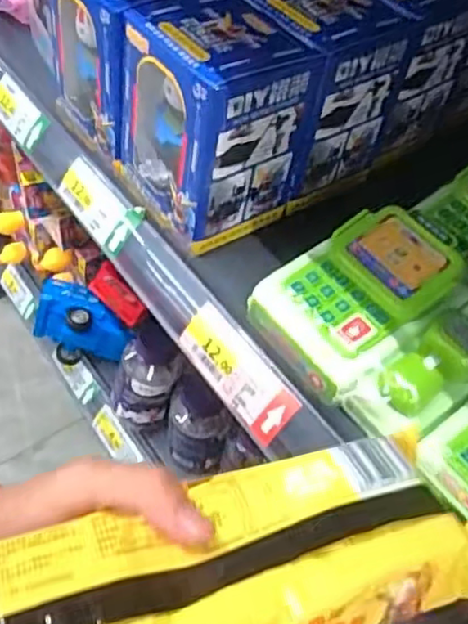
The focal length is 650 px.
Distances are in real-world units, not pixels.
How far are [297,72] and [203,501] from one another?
25.5cm

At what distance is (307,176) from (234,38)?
0.409 feet

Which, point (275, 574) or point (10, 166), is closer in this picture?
point (275, 574)

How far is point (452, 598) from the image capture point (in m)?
0.30

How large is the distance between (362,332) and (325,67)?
0.16 meters

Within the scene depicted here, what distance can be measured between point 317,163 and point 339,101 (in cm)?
5.3

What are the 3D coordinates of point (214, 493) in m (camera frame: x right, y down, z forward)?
(-0.009, 0.074, 0.277)

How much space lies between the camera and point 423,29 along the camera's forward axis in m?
0.44

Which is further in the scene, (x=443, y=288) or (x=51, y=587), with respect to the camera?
(x=443, y=288)

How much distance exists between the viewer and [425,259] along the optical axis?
40.9cm

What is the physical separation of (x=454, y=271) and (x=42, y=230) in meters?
0.58

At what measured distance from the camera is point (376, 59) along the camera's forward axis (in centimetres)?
42.6

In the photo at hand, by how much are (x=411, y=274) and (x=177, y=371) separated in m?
0.36

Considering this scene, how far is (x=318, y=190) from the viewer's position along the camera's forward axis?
505 millimetres

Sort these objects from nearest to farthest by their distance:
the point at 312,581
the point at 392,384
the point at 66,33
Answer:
1. the point at 312,581
2. the point at 392,384
3. the point at 66,33

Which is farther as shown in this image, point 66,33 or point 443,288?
point 66,33

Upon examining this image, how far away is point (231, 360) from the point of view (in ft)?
1.44

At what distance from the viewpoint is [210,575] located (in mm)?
254

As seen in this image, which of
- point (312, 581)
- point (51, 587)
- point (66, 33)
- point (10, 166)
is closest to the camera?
point (51, 587)

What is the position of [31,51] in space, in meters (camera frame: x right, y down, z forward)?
(-0.204, -0.264, 0.613)

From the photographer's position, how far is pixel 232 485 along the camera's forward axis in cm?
28.1

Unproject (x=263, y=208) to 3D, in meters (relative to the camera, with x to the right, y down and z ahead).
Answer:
(0.021, -0.077, 0.474)

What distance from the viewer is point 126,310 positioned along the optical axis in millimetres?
724
